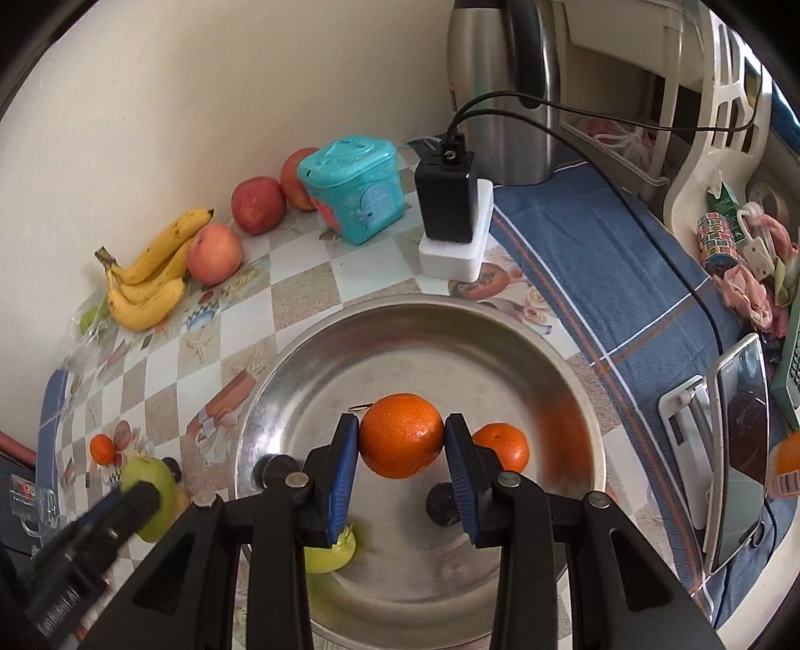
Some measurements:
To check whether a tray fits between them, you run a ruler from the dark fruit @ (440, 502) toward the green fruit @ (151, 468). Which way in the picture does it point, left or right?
left

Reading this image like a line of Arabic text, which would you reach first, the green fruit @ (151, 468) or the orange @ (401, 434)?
the orange

